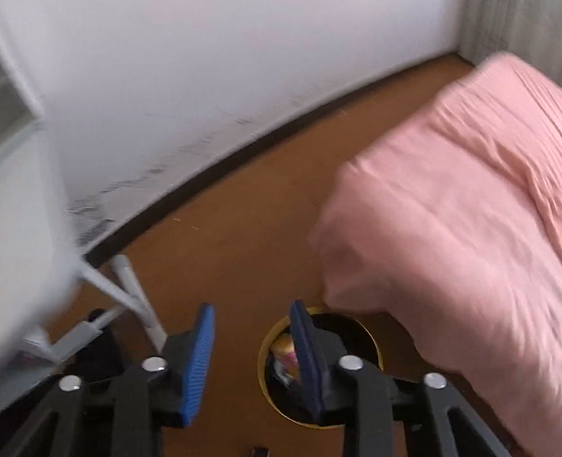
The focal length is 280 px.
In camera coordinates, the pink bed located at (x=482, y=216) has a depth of 46.9 cm.
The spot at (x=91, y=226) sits 80.1 cm from the camera.
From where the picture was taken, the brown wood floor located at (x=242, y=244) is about 94.6 cm away.
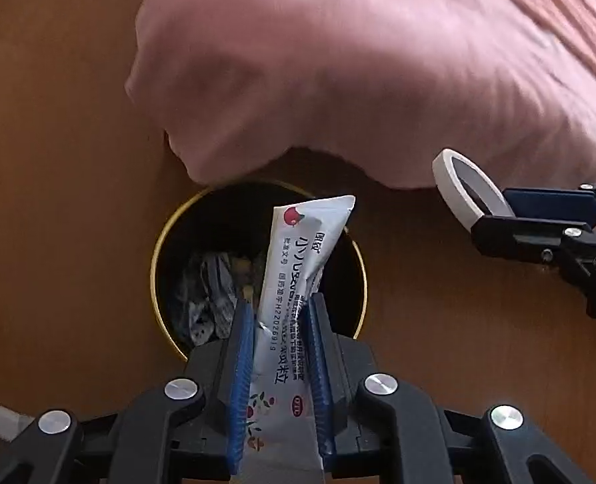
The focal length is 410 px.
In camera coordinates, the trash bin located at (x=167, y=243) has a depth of 43.4 cm.
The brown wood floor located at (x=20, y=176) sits 59.6 cm from the camera.
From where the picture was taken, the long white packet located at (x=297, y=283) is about 13.6 cm away.
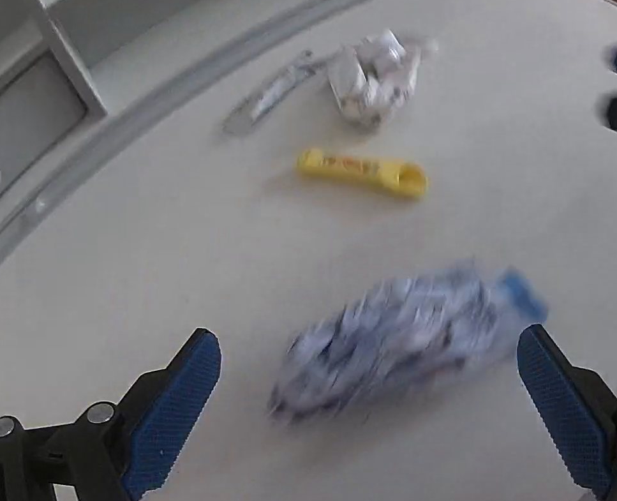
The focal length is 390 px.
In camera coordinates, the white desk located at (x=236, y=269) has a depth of 22.1 cm.
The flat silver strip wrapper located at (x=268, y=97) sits 29.2 cm from the camera.
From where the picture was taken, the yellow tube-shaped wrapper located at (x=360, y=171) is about 23.2 cm away.
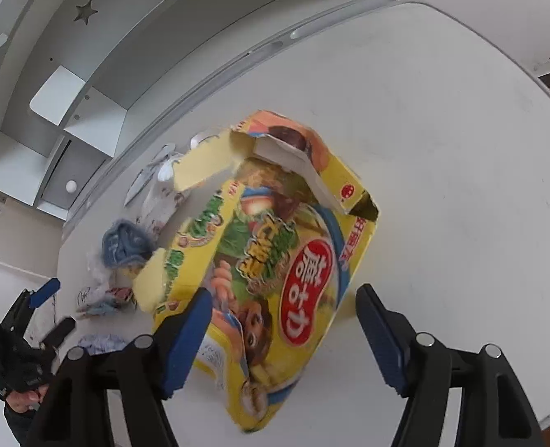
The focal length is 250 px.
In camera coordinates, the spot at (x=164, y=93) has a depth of 34.2 cm.
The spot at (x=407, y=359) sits 6.4 cm from the camera.
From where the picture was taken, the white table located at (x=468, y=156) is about 11.0 cm away.
